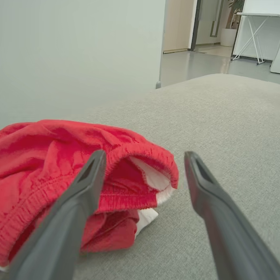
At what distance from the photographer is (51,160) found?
6.39 inches

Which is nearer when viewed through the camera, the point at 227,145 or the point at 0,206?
the point at 0,206

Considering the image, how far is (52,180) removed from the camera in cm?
15.1

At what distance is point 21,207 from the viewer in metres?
0.137

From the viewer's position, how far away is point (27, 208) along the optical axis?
0.137 m

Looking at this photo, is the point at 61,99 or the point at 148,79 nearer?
the point at 61,99

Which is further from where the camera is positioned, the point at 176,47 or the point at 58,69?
the point at 176,47

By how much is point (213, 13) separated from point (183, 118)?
13.560 feet

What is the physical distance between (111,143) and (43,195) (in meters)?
0.063

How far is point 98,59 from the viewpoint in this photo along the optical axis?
2.772 ft

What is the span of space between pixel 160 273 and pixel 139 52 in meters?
0.991

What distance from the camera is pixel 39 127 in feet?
0.585

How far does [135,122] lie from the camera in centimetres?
40.3

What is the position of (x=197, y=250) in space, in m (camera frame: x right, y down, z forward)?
(0.056, 0.108, 0.192)

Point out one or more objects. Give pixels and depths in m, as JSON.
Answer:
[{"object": "clothing", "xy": [41, 185], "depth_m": 0.148}, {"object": "seat", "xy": [235, 129], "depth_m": 0.406}]

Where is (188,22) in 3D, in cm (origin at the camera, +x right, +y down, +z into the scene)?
(81.2, -196.4, 330.1)

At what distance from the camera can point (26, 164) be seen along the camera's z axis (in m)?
0.171

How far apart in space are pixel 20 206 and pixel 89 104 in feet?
2.649
